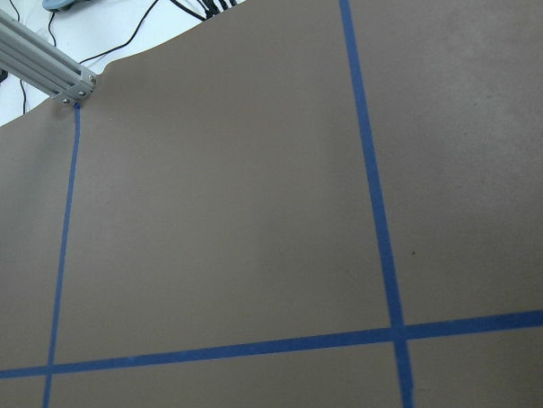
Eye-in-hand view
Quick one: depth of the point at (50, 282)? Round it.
52 centimeters
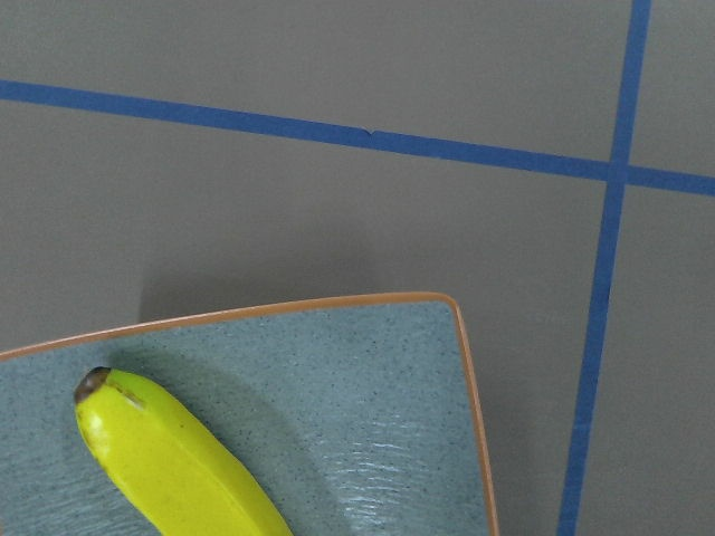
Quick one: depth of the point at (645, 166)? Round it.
28 centimeters
